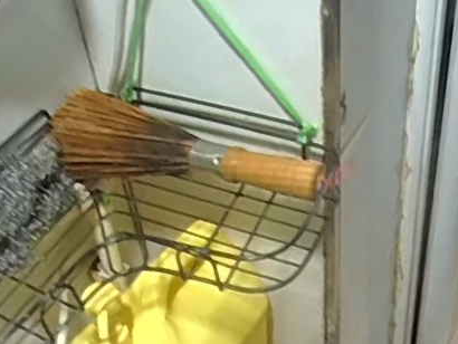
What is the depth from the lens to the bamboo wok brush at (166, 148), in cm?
51.4
